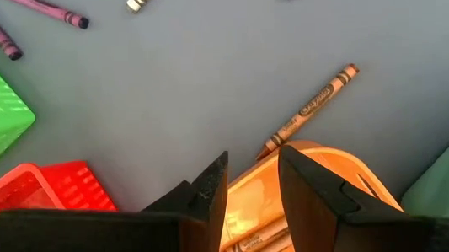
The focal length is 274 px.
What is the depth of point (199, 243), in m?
0.05
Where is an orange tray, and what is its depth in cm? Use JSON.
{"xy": [255, 202], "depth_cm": 19.9}
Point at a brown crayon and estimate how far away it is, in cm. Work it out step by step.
Pixel: (313, 106)
Edges: (257, 159), (356, 66)
Size in pixels = sqrt((356 - 257)^2 + (159 - 66)^2) = 136 px
Real size ≈ 9.2 cm
Distance from the camera = focal length * real size / size in pixels = 274 * 9.2 / 136 = 18.5 cm
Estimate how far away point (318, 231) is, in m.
0.07
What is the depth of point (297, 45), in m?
0.19
